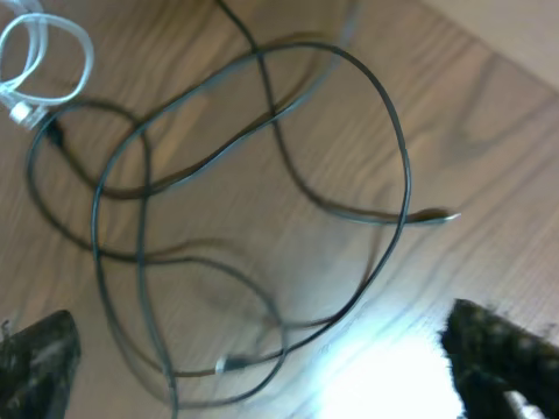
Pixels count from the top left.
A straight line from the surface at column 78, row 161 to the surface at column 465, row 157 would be 36.1 cm long.
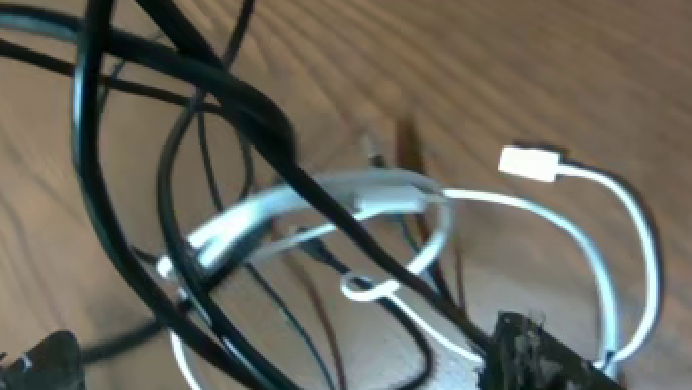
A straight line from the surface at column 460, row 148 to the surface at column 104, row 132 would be 29.3 cm long.
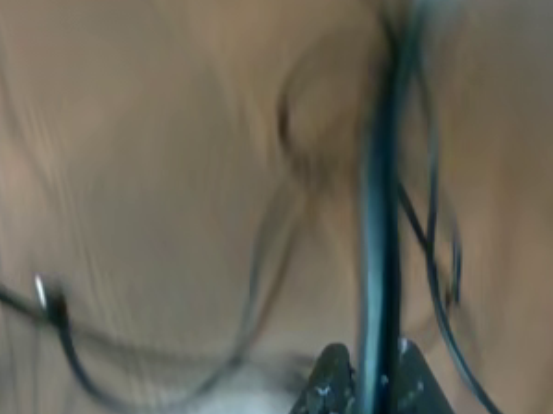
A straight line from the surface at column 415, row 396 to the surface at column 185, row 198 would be 44.8 cm long.
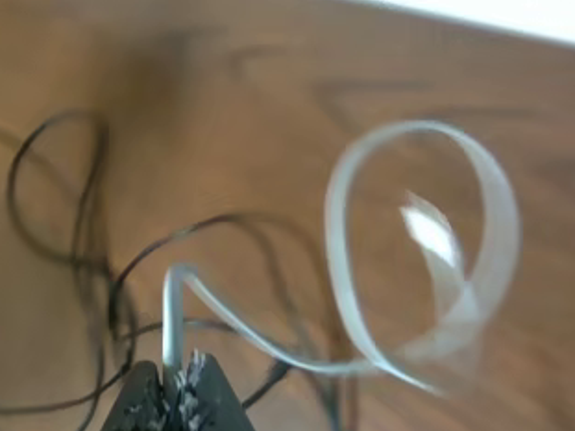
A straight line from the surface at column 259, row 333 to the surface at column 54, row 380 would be 21.3 cm long.
